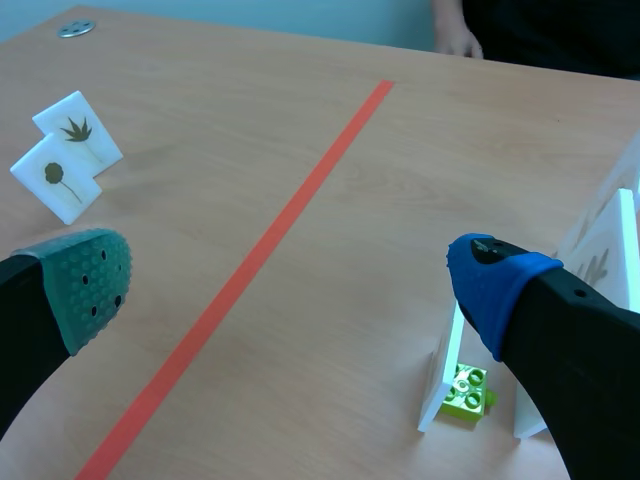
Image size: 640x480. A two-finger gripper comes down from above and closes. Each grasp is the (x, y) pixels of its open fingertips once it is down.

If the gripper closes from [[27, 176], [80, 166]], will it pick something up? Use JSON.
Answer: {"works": true}

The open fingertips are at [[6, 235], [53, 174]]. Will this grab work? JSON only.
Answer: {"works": false, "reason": "finger_hits_object"}

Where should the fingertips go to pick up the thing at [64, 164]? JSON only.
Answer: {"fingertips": [[25, 200], [76, 146]]}

